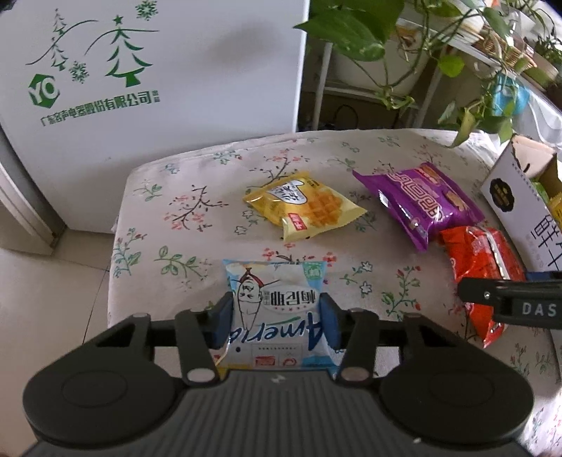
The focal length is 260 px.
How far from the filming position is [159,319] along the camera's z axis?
0.514 ft

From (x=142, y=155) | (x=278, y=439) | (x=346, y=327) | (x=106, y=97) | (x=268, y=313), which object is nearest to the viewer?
(x=278, y=439)

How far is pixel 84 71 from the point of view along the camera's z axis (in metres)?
0.19

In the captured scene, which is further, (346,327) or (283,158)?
(283,158)

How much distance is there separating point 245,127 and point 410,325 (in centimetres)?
26.3

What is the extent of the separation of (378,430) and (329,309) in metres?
0.08

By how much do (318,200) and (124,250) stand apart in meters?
0.16

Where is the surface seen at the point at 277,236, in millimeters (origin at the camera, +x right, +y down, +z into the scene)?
(-1, 0, 200)

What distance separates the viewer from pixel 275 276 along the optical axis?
0.499 ft

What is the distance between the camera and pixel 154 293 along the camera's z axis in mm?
168

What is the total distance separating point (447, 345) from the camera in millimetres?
68

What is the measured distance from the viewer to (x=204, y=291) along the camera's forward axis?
171mm

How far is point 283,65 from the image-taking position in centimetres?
21.3

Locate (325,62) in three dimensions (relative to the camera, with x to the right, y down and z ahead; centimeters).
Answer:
(9.1, -33.1, 41.2)

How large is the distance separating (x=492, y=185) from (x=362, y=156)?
0.16 metres

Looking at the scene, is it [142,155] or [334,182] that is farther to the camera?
[142,155]

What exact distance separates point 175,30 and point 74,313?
1.784ft

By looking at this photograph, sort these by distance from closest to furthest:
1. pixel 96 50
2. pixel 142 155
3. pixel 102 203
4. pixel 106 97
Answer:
pixel 96 50, pixel 106 97, pixel 142 155, pixel 102 203

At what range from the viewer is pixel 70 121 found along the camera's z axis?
249 millimetres

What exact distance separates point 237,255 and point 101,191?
1.119 feet

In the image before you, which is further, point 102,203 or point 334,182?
point 102,203

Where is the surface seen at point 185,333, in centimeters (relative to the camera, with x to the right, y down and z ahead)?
(-3.1, 3.3, 8.0)

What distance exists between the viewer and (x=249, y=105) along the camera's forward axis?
25.3cm
